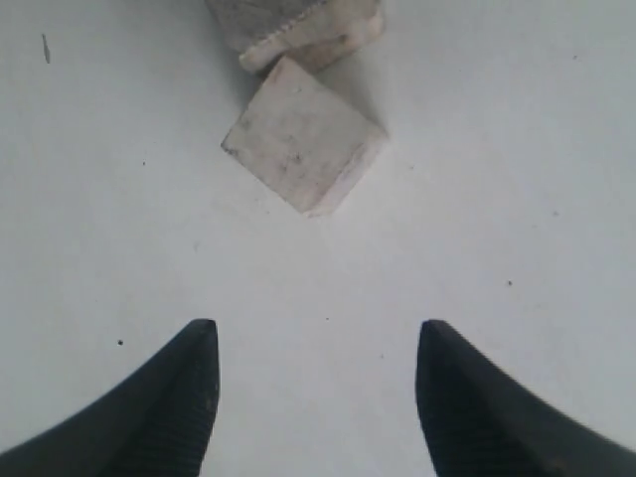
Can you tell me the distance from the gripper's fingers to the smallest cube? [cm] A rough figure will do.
7 cm
